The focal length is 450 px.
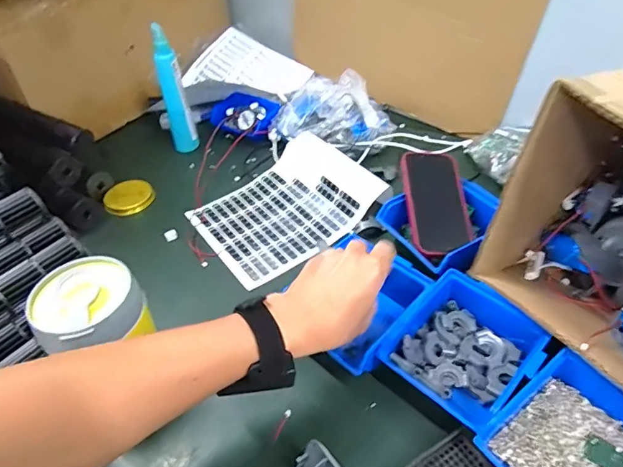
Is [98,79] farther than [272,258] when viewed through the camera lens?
Yes

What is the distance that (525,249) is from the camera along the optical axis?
0.505 meters

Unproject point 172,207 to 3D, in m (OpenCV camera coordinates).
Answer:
(-0.213, -0.040, 0.684)

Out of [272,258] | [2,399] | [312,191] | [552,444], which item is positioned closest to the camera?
[2,399]

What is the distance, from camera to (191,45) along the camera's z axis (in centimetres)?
93.4

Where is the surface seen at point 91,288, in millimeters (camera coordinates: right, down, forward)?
(-198, 49, 404)

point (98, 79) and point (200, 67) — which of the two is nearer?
point (98, 79)

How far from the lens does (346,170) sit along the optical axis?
690mm

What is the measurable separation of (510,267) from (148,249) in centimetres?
46.5

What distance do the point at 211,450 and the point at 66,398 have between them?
18.6cm

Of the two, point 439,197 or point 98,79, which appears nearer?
point 439,197

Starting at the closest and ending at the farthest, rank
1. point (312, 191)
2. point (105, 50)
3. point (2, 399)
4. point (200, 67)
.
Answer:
point (2, 399) → point (312, 191) → point (105, 50) → point (200, 67)

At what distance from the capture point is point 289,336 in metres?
0.350

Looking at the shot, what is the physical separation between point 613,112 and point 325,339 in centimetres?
28.1

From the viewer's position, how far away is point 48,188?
65.0 centimetres

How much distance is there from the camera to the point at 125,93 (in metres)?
0.875

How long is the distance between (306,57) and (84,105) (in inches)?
18.63

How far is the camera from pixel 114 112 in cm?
86.9

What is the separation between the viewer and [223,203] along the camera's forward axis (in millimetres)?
696

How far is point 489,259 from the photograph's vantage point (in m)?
0.474

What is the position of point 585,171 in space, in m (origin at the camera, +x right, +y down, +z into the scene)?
(0.305, -0.068, 0.494)

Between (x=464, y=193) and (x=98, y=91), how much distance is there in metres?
0.684

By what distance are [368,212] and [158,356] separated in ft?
1.226
